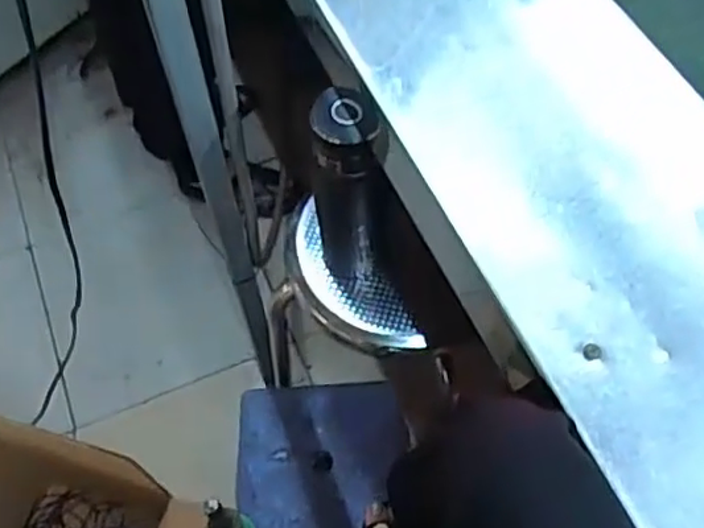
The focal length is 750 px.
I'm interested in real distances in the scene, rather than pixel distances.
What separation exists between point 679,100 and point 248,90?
116.1 cm

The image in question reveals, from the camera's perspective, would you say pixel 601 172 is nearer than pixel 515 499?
No

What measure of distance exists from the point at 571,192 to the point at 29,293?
1203mm

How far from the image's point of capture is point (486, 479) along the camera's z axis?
16.21 inches

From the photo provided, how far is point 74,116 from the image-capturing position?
1.640 metres

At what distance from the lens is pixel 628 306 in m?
0.498

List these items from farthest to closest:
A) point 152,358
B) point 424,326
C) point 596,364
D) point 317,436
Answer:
point 152,358 → point 317,436 → point 424,326 → point 596,364

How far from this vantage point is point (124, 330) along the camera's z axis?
1.318 m

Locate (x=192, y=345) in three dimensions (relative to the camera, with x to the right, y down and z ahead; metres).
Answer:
(-0.296, 0.150, 1.382)

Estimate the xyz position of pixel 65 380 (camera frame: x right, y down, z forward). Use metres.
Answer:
(-0.489, 0.199, 1.272)

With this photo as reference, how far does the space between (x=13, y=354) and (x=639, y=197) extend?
1.255 meters

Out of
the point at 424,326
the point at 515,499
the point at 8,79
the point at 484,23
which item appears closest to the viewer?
the point at 515,499

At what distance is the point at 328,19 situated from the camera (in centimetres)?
64.2

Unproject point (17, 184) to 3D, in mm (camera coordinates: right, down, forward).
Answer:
(-669, -160, 1493)

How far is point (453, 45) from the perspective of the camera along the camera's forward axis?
616 millimetres

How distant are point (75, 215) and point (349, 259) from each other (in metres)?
0.762

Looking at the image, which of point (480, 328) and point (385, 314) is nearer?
point (480, 328)

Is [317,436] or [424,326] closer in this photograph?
[424,326]

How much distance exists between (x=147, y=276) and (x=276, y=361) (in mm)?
436

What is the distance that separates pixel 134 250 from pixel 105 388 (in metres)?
0.250

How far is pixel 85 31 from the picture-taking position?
1.664 meters

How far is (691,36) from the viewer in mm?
664

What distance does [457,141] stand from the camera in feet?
1.847
